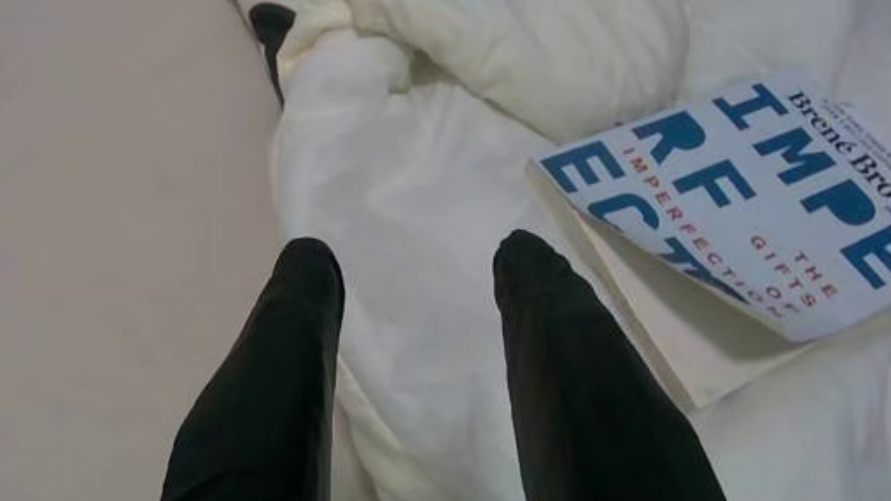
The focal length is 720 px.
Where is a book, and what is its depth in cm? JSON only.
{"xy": [746, 207], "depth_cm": 37.0}
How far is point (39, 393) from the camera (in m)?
0.402
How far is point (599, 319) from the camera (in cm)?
8.0
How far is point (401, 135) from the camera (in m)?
0.380
